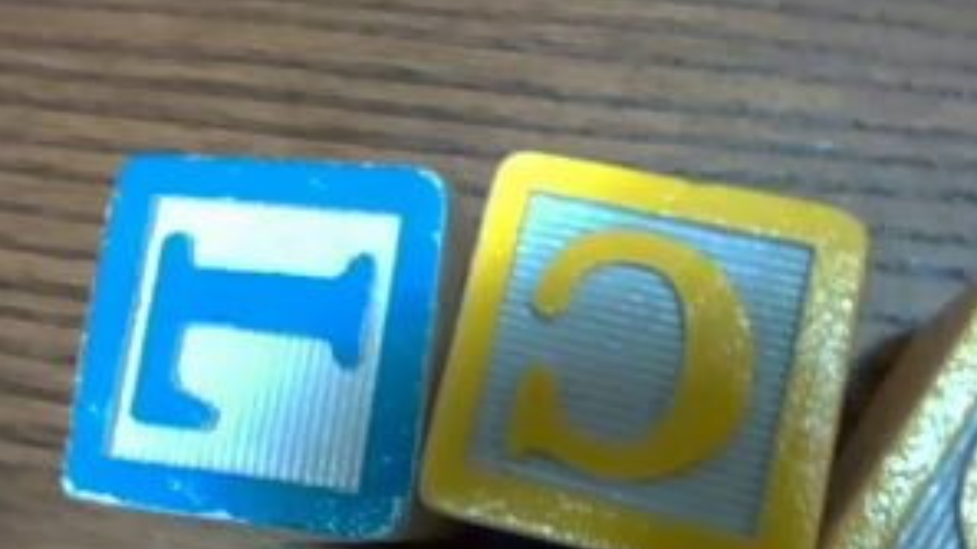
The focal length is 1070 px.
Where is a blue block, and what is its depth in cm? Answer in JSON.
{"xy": [271, 261], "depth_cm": 8.8}
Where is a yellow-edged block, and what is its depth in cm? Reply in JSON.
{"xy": [643, 379], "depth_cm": 8.1}
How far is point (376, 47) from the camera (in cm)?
12.5
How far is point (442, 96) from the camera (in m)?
0.122
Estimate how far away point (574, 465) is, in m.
0.080
